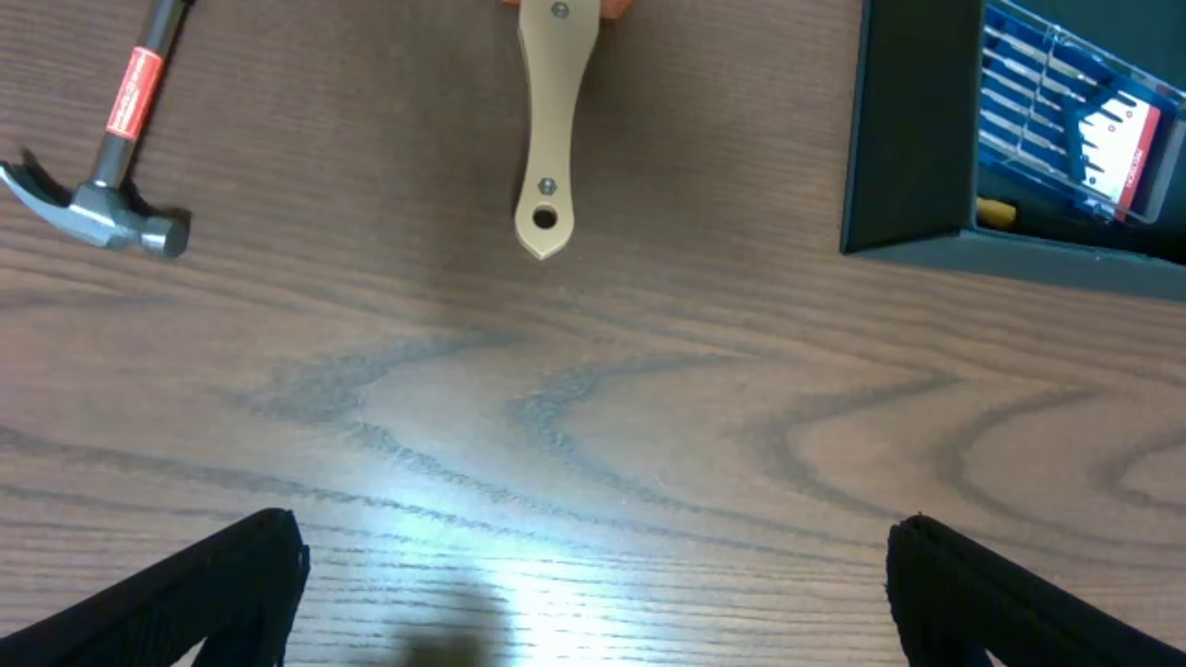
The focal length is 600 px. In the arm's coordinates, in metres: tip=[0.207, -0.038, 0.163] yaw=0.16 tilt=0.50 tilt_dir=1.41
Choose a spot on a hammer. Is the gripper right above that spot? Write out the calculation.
Hammer: pixel (97, 219)
Spot straight below the gripper: (527, 417)
Gap right in the image ≈ -0.166 m
Gap up in the image ≈ 0.077 m
Image right, in the arm's axes = (cos(yaw), sin(yaw)) = (cos(0.16), sin(0.16)) = (0.987, 0.159)
Image up, in the arm's axes = (-sin(yaw), cos(yaw)) = (-0.159, 0.987)
Move = gap right × image right + gap up × image up = -0.166 × (0.987, 0.159) + 0.077 × (-0.159, 0.987) = (-0.176, 0.050) m
Target = tip + move = (0.207, -0.038) + (-0.176, 0.050) = (0.031, 0.012) m
Distance to move = √((-0.176)² + 0.050²) = 0.183 m
Lined up (within 0.02 m)? 0.183 ≥ 0.02, so no
